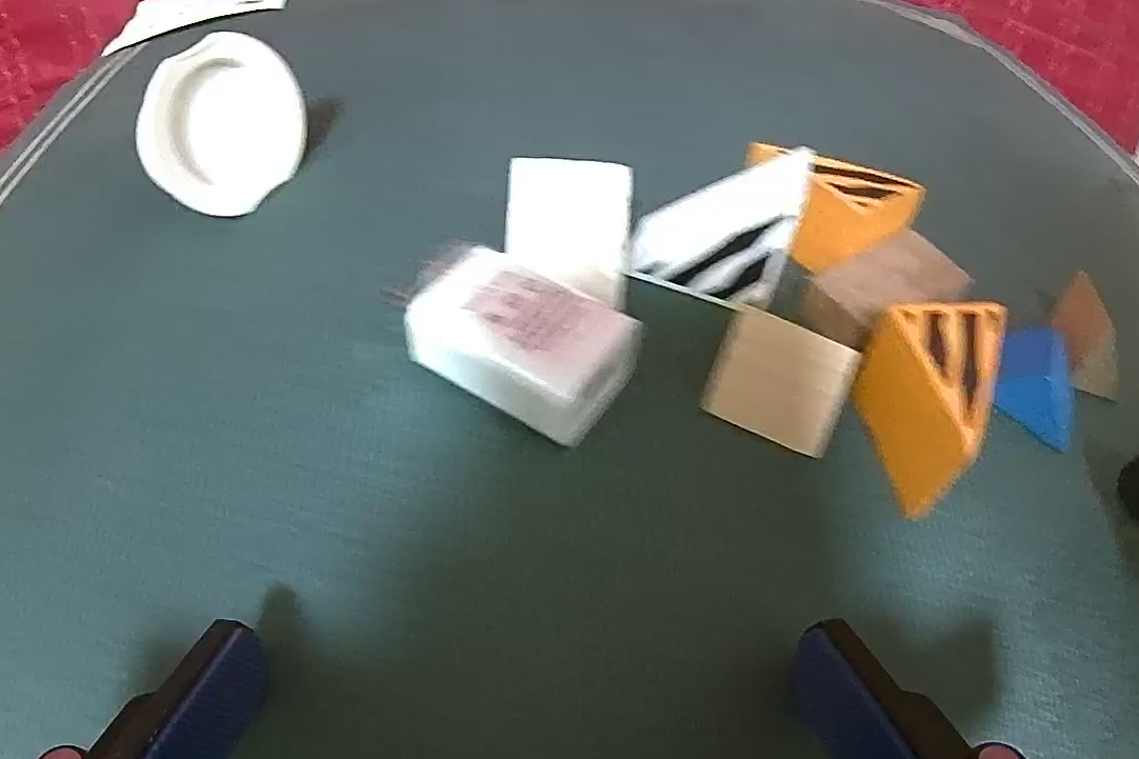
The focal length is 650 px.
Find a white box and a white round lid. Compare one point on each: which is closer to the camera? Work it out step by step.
White box: at (566, 210), depth ≈ 16.3 cm
White round lid: at (223, 124), depth ≈ 19.2 cm
Comparison: 16.3 < 19.2
Answer: white box
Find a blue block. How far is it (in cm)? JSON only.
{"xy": [1037, 385], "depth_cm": 13.5}
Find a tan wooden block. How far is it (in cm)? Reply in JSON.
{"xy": [783, 382], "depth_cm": 13.8}
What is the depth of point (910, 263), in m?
0.160
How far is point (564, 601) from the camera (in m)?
0.120
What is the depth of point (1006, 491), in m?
0.133
